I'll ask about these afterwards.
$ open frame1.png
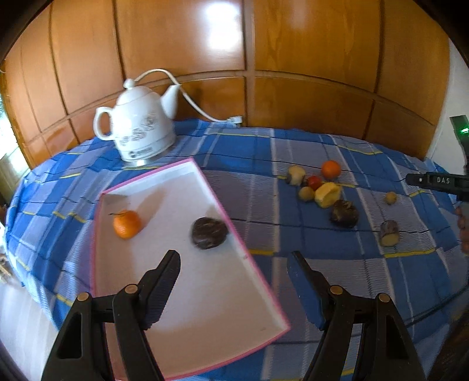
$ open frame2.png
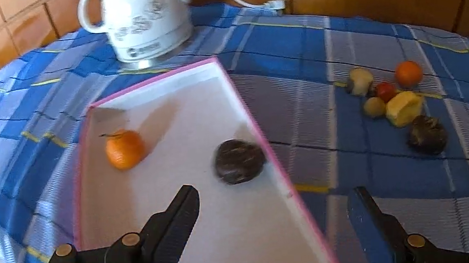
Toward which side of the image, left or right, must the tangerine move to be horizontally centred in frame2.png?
right

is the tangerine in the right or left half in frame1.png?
left

